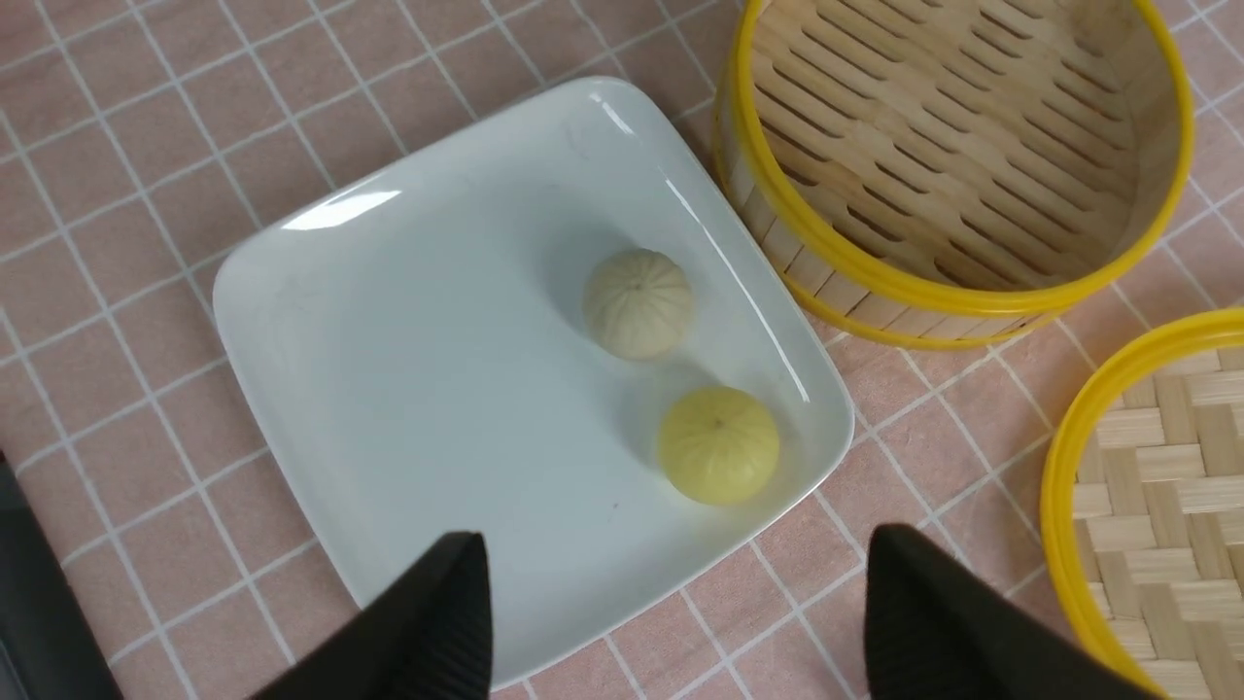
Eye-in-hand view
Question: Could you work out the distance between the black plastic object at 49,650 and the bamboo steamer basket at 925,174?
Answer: 45.7 cm or so.

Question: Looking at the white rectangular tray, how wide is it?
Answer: About 24.3 cm across.

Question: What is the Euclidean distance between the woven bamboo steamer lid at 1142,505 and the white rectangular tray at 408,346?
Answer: Roughly 36.0 cm in a straight line.

